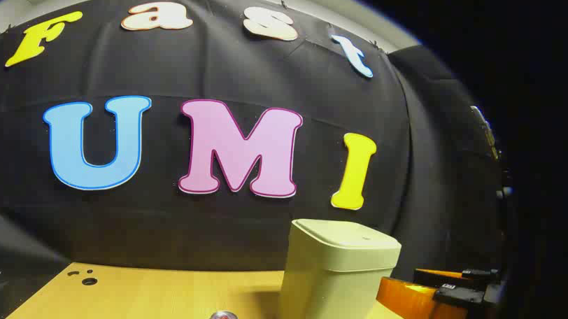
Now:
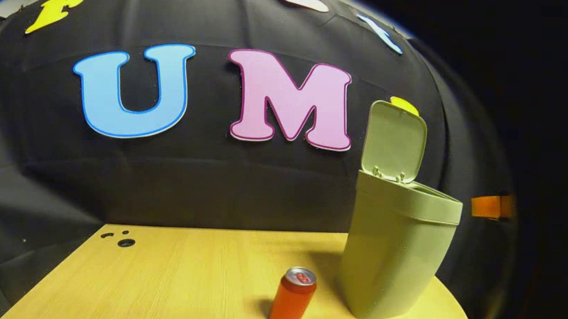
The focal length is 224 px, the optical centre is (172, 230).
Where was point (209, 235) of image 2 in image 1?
[163, 275]
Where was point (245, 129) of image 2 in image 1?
[191, 183]
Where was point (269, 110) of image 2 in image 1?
[215, 162]
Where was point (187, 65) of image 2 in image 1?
[143, 118]
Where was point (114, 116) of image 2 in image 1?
[77, 168]
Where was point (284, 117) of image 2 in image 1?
[229, 169]
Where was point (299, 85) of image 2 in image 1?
[246, 135]
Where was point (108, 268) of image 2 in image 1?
[73, 302]
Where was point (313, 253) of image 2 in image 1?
[257, 292]
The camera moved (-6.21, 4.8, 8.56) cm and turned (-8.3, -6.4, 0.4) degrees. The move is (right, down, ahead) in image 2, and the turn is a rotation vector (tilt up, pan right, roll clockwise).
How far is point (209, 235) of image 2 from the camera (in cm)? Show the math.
Match in image 1: (163, 275)
Lens distortion: too large to triangulate
Estimated depth ≈ 69.9 cm
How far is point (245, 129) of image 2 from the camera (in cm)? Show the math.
Match in image 1: (191, 183)
Lens distortion: too large to triangulate
Estimated depth ≈ 49.9 cm
